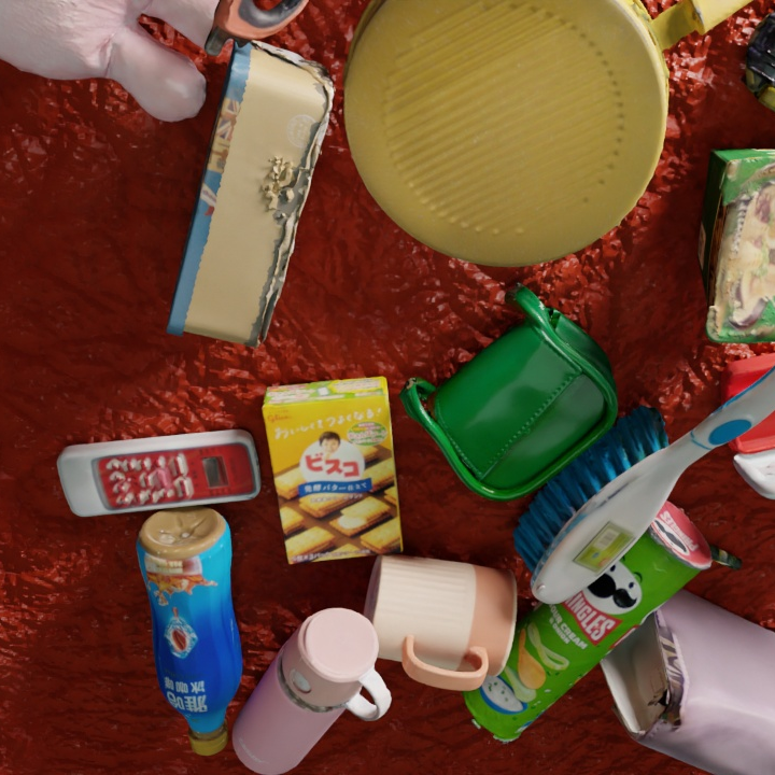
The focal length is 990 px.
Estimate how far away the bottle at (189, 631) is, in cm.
75.6
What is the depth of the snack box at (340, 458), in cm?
72.2
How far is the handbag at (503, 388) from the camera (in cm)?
69.7
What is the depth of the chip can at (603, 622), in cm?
78.6
